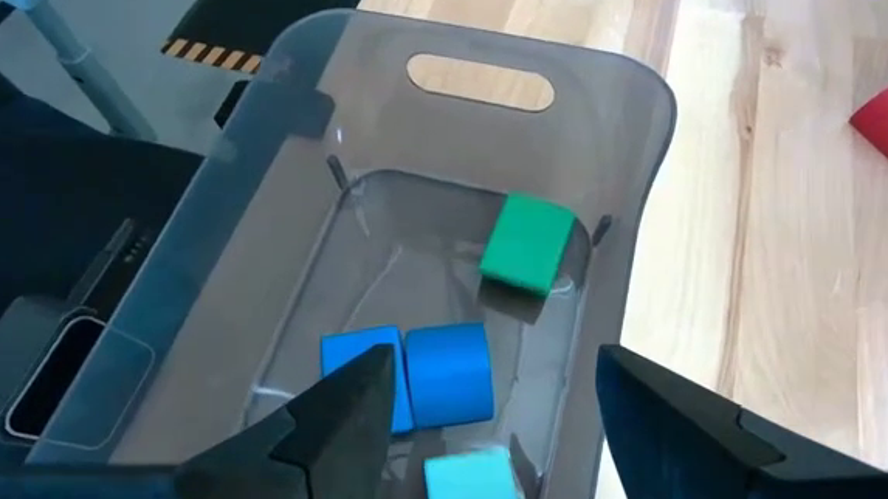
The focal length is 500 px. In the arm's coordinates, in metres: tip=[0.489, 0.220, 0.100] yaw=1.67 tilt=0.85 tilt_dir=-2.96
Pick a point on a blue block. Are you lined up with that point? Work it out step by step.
Blue block: pixel (448, 372)
Spot straight below the gripper: (500, 438)
Error right in the picture ~ -0.017 m
Error up in the picture ~ 0.018 m
Picture right, in the arm's axes = (cos(yaw), sin(yaw)) = (cos(1.67), sin(1.67)) = (-0.099, 0.995)
Picture up, in the arm's axes = (-sin(yaw), cos(yaw)) = (-0.995, -0.099)
Move = error right * picture right + error up * picture up = -0.017 * (-0.099, 0.995) + 0.018 * (-0.995, -0.099) = (-0.016, -0.019) m
New position = tip + move = (0.489, 0.220) + (-0.016, -0.019) = (0.473, 0.201) m
Length of the move = sqrt((-0.016)**2 + (-0.019)**2) = 0.025 m
Lined up (within 0.02 m)? 0.025 >= 0.02, so no
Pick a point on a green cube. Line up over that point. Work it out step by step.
Green cube: pixel (524, 253)
Spot straight below the gripper: (500, 438)
Error right in the picture ~ 0.013 m
Error up in the picture ~ 0.067 m
Picture right, in the arm's axes = (cos(yaw), sin(yaw)) = (cos(1.67), sin(1.67)) = (-0.099, 0.995)
Picture up, in the arm's axes = (-sin(yaw), cos(yaw)) = (-0.995, -0.099)
Move = error right * picture right + error up * picture up = 0.013 * (-0.099, 0.995) + 0.067 * (-0.995, -0.099) = (-0.068, 0.006) m
New position = tip + move = (0.489, 0.220) + (-0.068, 0.006) = (0.421, 0.226) m
Length of the move = sqrt((-0.068)**2 + 0.006**2) = 0.068 m
Lined up before the move (within 0.02 m)? 0.068 >= 0.02, so no
